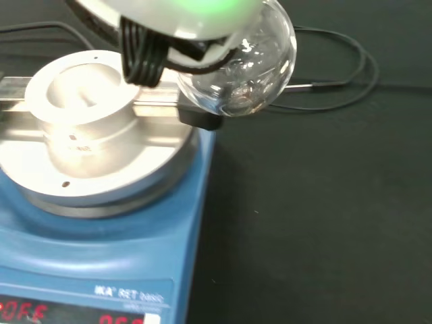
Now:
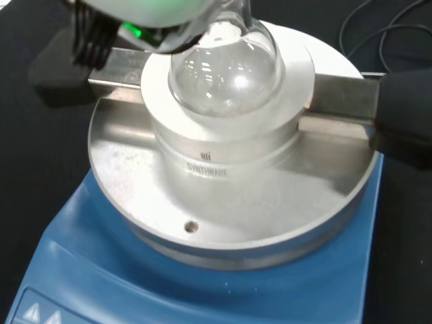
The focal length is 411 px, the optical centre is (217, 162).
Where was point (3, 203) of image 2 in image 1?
out of view
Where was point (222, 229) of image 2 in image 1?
[88, 183]
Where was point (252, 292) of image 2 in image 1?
[118, 228]
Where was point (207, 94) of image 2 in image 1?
[70, 97]
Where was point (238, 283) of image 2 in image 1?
[109, 225]
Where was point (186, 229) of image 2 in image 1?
[63, 186]
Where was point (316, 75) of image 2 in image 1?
hidden
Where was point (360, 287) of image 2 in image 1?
[189, 214]
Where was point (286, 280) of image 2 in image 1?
[142, 218]
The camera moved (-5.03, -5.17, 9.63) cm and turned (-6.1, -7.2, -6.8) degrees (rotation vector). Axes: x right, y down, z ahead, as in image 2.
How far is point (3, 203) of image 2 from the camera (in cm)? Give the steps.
In image 1: out of view, so can't triangulate
Depth by eye ≈ 29.4 cm
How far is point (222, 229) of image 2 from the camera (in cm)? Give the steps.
In image 1: (88, 183)
Lens distortion: small
Without the rotation = (88, 183) rotated by (6.1, 7.2, 6.8) degrees = (144, 127)
Shift in y = 127 - 229 = -102 px
Pixels from centre = 127 - 162 = -35 px
Depth = (focal length * move down - pixels from centre * move ahead) / shift = (411 * (-5.17) - (-35) * 9.63) / (-102) = (-2124.87 - (-337.05)) / (-102) = -1787.82 / (-102) = 17.5 cm
